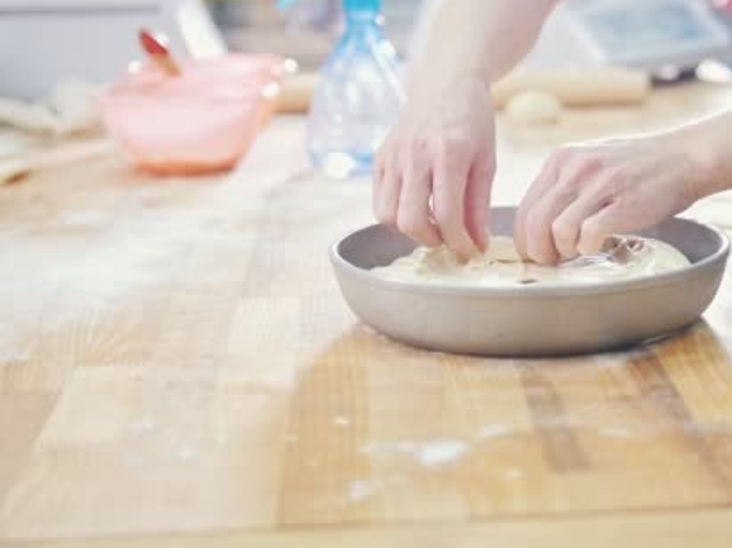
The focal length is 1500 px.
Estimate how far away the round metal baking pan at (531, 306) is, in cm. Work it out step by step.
Opposite edges: (338, 286), (724, 276)
Real size ~ 26.3 cm
Apparent size = sqrt((724 - 338)**2 + (286 - 276)**2) = 386 px
Depth = focal length * real size / apparent size = 1500 * 26.3 / 386 = 102.2 cm
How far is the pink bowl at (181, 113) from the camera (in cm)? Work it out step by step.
Opposite edges: (100, 111), (277, 91)
Real size ~ 21.2 cm
Apparent size = sqrt((277 - 100)**2 + (111 - 91)**2) = 178 px
Depth = focal length * real size / apparent size = 1500 * 21.2 / 178 = 178.7 cm
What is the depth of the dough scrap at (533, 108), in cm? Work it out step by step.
Opposite edges: (503, 109), (562, 109)
Real size ~ 8.2 cm
Apparent size = 562 - 503 = 59 px
Depth = focal length * real size / apparent size = 1500 * 8.2 / 59 = 208.5 cm
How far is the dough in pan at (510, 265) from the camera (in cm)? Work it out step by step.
Opposite edges: (377, 267), (688, 265)
Real size ~ 24.1 cm
Apparent size = sqrt((688 - 377)**2 + (267 - 265)**2) = 311 px
Depth = focal length * real size / apparent size = 1500 * 24.1 / 311 = 116.2 cm
